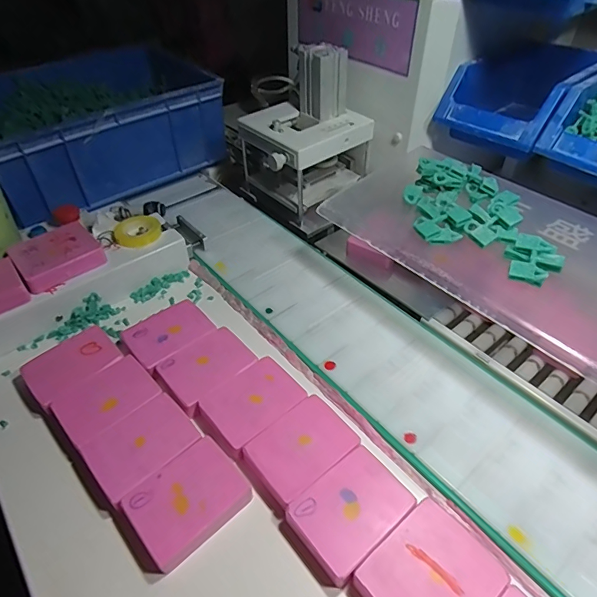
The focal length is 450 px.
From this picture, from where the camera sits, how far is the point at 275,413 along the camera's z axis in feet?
1.23

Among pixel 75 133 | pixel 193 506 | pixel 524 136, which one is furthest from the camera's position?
pixel 75 133

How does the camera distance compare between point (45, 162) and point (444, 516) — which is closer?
point (444, 516)

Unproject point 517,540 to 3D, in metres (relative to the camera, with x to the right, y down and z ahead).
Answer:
(0.150, 0.166, 0.309)

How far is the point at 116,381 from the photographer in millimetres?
394

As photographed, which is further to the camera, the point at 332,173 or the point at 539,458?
the point at 332,173

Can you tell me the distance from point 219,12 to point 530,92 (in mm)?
1005

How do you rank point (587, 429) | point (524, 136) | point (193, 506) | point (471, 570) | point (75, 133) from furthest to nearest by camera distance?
1. point (75, 133)
2. point (524, 136)
3. point (587, 429)
4. point (193, 506)
5. point (471, 570)

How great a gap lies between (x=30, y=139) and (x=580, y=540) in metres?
0.66

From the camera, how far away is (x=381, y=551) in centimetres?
29.6

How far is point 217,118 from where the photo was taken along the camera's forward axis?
2.233 ft

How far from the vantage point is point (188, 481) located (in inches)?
13.04

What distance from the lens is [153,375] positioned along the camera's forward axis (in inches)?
16.28

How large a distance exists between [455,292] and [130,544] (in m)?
0.31

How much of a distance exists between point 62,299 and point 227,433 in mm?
232

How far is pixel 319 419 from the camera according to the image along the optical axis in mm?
366

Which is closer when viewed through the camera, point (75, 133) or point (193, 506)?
point (193, 506)

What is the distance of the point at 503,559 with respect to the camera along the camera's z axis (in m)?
0.31

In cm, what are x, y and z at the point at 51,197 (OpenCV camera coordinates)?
(-34.0, -13.9, 61.2)

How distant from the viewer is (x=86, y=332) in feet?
1.42

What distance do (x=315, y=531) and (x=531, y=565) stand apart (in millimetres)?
146

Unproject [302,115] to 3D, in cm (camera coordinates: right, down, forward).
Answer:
(0.6, -24.5, 59.5)

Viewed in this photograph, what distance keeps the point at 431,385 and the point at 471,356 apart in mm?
63
